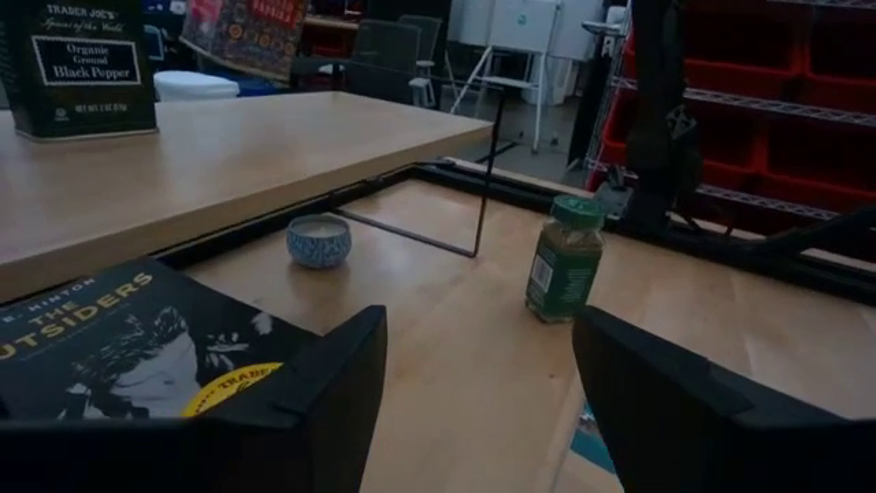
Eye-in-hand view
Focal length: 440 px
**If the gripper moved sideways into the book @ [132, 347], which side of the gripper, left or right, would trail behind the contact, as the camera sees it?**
Right.

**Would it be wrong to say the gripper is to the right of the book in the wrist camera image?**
No.

